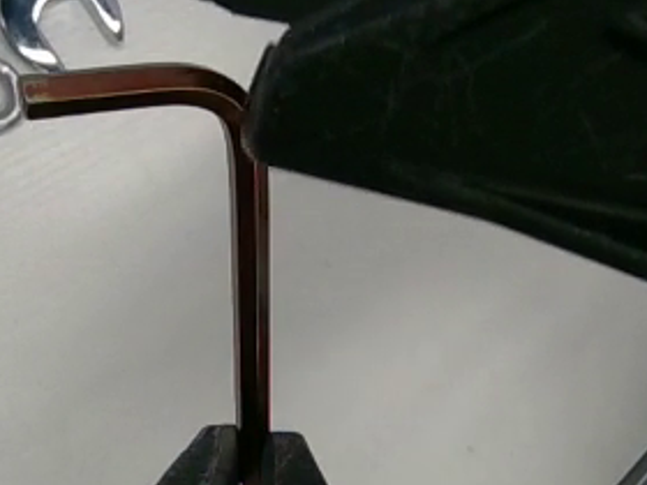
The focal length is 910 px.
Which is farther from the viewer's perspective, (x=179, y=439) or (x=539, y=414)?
(x=539, y=414)

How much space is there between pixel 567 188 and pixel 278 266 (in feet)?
0.982

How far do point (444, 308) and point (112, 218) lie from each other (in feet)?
0.596

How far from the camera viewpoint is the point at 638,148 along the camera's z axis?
9.9 centimetres

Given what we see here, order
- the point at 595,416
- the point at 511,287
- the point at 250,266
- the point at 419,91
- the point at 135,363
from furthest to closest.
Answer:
the point at 595,416 → the point at 511,287 → the point at 135,363 → the point at 250,266 → the point at 419,91

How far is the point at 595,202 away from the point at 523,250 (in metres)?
0.397

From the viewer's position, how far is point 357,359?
0.419m

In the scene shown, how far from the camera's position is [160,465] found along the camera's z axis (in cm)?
35.6

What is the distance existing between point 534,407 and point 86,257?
0.879ft

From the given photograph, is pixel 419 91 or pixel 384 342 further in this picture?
pixel 384 342

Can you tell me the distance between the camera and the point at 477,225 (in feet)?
1.545

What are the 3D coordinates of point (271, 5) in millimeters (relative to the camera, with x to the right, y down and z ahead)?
(-7, -31, 123)

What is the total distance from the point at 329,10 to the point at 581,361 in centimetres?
46.2

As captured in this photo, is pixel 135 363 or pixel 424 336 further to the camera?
pixel 424 336

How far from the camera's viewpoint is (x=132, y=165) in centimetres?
35.7

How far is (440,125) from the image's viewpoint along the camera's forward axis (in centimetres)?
9.1

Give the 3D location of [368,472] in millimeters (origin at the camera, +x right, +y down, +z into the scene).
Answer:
(21, 109, 420)

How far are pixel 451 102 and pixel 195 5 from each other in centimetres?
30.7

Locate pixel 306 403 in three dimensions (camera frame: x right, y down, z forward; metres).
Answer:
(-0.008, 0.072, 0.400)

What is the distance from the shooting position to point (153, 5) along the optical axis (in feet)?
1.206

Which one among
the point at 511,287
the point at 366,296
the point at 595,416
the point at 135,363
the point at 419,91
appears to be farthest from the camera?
the point at 595,416

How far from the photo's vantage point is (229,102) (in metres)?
0.117

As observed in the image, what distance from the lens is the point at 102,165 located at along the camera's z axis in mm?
350
